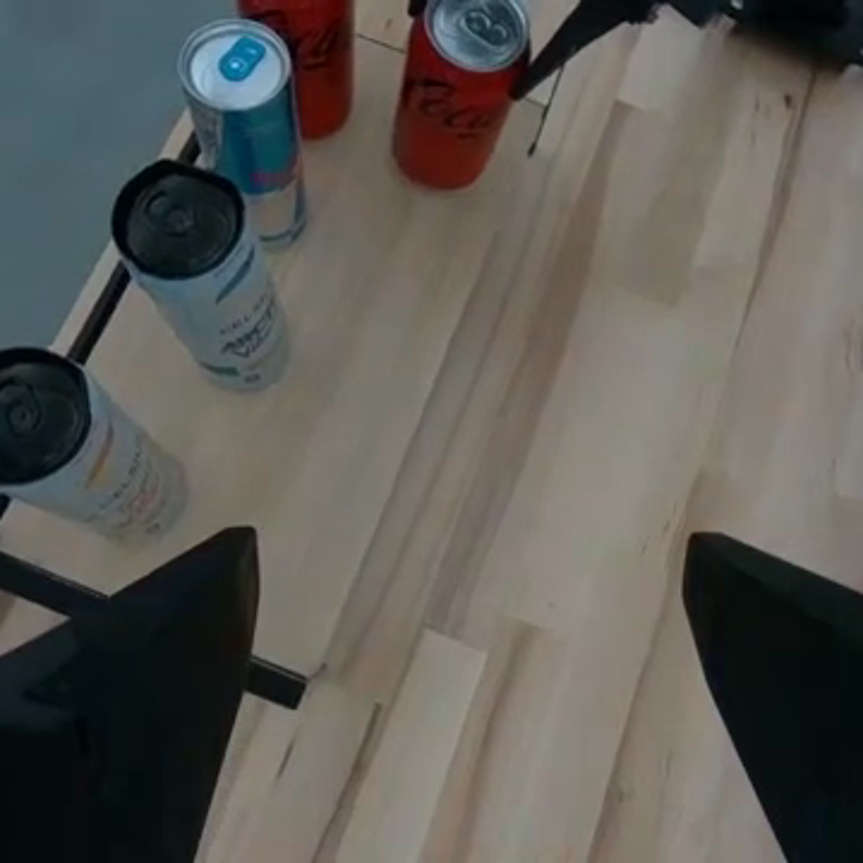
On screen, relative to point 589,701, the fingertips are higher.
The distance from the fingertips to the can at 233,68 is 33.6 cm.
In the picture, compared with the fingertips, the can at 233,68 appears higher.
